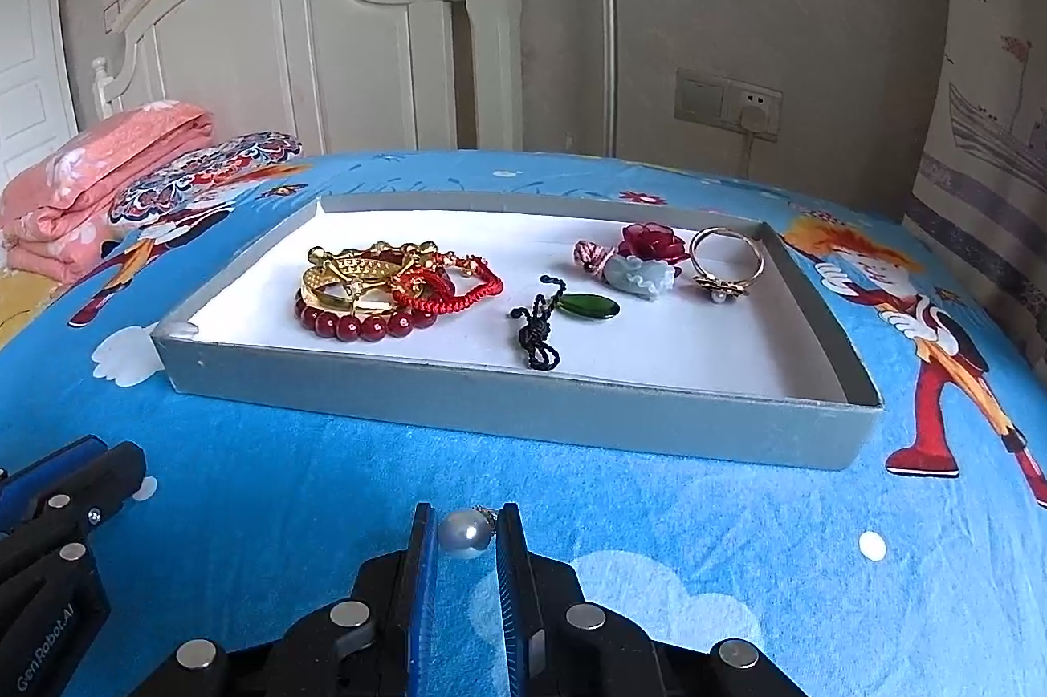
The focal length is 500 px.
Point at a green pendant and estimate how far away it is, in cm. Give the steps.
Position in the image: (588, 305)
Edge pixels: (558, 301), (619, 311)
Size in pixels = √((619 − 558)² + (311 − 301)²) = 62 px
True size ≈ 2.9 cm
Depth = focal length × true size / size in pixels = 500 × 2.9 / 62 = 23.4 cm
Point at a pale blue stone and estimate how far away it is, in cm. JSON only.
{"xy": [637, 277], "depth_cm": 23.3}
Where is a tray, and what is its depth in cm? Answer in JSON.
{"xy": [762, 378], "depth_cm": 18.9}
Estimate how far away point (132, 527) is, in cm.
15.1
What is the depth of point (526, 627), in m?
0.07
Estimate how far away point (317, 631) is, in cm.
6.9
